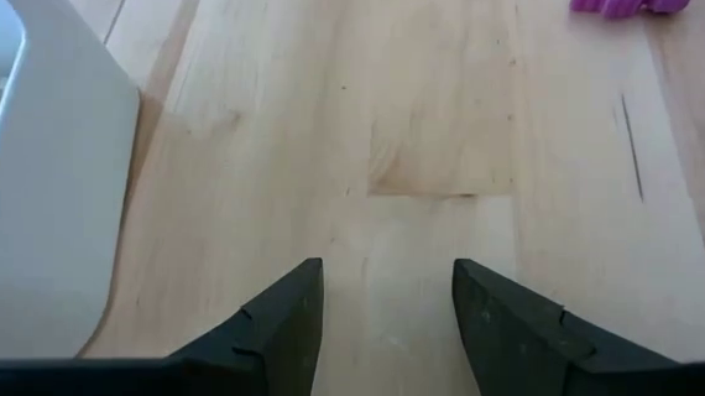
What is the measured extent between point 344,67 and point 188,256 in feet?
0.29

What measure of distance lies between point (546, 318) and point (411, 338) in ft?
0.14

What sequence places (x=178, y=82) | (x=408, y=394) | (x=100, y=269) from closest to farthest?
1. (x=408, y=394)
2. (x=100, y=269)
3. (x=178, y=82)

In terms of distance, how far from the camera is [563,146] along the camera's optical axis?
12.0 centimetres

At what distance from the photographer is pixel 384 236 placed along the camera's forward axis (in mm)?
119

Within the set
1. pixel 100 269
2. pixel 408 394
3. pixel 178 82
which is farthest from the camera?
pixel 178 82

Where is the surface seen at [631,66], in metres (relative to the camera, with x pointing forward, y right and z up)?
(0.127, 0.089, 0.042)

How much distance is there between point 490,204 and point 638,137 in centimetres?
4.8

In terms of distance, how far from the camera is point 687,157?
111mm

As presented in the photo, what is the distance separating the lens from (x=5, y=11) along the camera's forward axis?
0.11 metres

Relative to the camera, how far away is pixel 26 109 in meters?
0.11

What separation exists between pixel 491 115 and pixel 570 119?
0.02m

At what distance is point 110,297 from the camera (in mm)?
129

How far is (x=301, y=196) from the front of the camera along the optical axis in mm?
131

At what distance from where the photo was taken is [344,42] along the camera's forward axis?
0.515 ft

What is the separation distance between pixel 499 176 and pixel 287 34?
10.4cm

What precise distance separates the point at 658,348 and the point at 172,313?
0.432ft

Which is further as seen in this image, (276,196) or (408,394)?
(276,196)

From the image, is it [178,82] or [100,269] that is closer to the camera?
[100,269]

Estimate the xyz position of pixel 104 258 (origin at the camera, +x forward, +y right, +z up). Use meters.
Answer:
(0.129, -0.081, -0.020)

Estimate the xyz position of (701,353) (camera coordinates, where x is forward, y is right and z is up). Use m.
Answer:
(0.091, 0.081, -0.036)

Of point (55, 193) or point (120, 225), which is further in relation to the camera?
point (120, 225)

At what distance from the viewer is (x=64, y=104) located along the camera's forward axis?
0.12m
